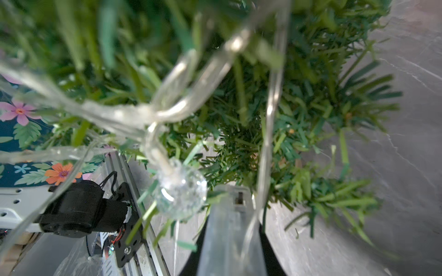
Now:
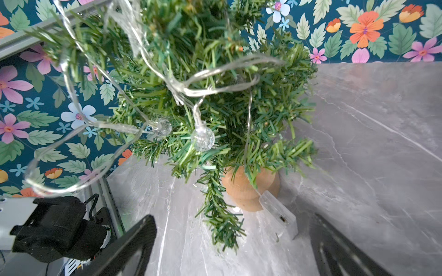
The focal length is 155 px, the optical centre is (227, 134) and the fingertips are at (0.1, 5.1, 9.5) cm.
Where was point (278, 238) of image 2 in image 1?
[298, 234]
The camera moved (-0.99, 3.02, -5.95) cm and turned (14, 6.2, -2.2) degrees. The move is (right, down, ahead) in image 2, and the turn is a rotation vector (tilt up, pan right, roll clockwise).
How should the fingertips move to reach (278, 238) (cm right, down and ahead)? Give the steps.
In image 1: (298, 234)
Lens distortion: small
Corrected for the turn = (298, 234) rotated by (-14, -6.2, 2.2) degrees = (286, 295)
Shift in y = 295 − 238 = 57 px
Pixels from centre = 295 − 134 = 161 px
Depth = (focal length × move down − pixels from centre × move ahead) / shift = (155 × 3.02 − 161 × (-5.95)) / 57 = (468.1 − (-957.95)) / 57 = 1426.05 / 57 = 25.0 cm
Right of the camera ≈ 8.1 cm
Down from the camera ≈ 15.6 cm
Offset = (right, down, depth) − fingertips = (8.1, 15.6, 25.0) − (0.1, 5.1, 9.5) = (8.0, 10.5, 15.5) cm
Between the fingers? no
